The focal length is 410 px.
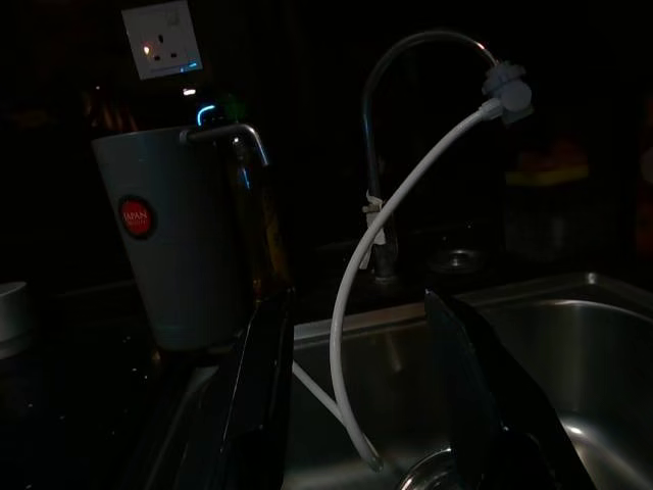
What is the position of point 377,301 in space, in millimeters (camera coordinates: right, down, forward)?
(64, 85, 534)

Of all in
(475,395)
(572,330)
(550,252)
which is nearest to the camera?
(475,395)

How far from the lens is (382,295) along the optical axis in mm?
544

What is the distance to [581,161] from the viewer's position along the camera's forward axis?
1.772 feet

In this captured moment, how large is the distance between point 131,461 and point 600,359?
499 mm

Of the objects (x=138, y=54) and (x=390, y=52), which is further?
(x=138, y=54)

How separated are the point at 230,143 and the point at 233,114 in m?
0.042

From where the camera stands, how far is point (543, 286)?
20.59 inches

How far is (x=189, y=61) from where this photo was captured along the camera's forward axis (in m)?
0.544

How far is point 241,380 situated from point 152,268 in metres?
0.425

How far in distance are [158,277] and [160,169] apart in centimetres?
12.0

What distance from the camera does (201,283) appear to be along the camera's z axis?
466 millimetres

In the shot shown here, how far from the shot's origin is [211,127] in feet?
1.367

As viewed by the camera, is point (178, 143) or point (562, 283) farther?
point (562, 283)

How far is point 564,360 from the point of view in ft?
1.653

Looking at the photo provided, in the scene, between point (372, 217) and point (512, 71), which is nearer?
point (512, 71)

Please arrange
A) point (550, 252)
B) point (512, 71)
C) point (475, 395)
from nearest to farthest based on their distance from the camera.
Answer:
1. point (475, 395)
2. point (512, 71)
3. point (550, 252)

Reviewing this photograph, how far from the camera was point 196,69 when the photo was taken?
549 millimetres

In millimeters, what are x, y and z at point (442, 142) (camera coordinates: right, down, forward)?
(120, -97, 431)

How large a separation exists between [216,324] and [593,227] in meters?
0.509

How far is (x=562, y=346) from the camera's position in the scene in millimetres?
502

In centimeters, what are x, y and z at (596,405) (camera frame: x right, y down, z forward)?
(32.3, 20.5, 49.2)

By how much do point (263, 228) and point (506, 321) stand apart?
0.325 metres
